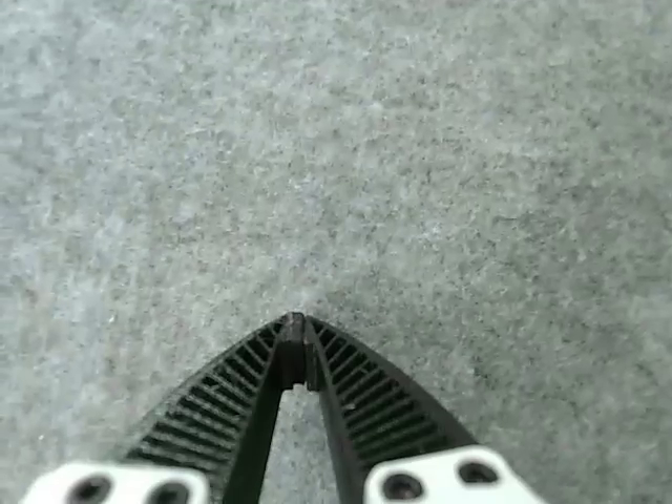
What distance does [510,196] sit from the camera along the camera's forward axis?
13.3cm

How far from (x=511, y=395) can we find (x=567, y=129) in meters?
0.075

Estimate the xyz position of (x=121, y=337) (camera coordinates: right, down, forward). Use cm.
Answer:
(-5.9, 2.6, 14.0)

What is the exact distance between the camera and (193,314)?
0.138 m

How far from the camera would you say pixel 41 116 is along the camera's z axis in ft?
0.490

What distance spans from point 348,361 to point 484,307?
4.9 centimetres

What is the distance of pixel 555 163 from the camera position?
5.24 inches

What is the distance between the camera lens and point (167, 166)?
143 millimetres

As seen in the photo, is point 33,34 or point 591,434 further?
point 33,34

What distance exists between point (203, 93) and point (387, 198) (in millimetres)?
64

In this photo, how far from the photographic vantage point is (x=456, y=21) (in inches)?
5.51

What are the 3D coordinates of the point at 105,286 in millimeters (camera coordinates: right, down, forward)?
(-64, 11, 141)

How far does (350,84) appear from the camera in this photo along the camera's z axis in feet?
0.462

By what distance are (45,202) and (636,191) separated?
170 mm

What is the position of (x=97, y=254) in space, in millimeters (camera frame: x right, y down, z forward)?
(-67, 2, 143)

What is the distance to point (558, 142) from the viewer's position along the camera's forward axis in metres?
0.134

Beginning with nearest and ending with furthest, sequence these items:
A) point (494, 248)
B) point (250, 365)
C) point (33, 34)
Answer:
point (250, 365)
point (494, 248)
point (33, 34)

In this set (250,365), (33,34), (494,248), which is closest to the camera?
(250,365)

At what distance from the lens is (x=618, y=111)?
0.436 feet

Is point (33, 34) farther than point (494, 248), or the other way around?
point (33, 34)

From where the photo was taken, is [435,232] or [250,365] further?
[435,232]
